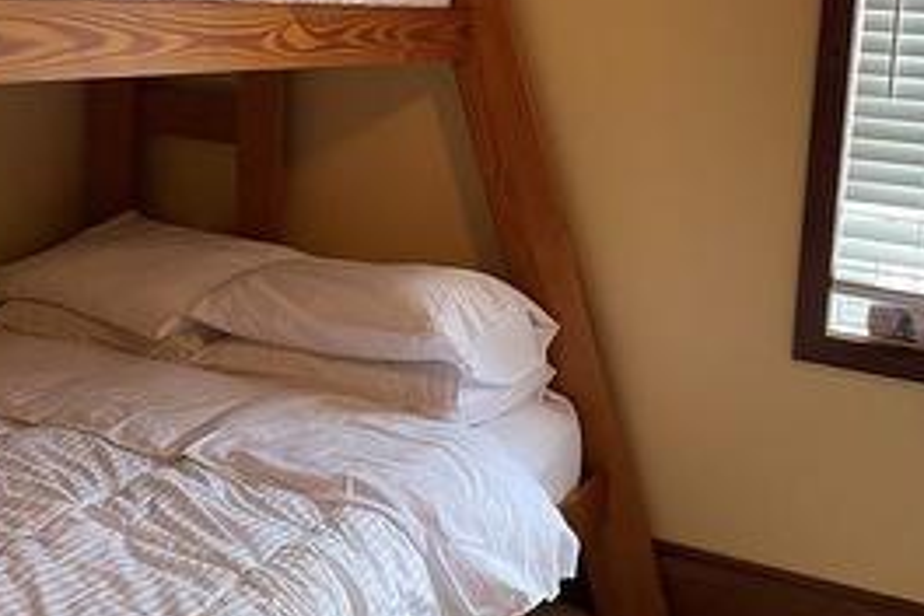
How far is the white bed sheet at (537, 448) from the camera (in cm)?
244.2
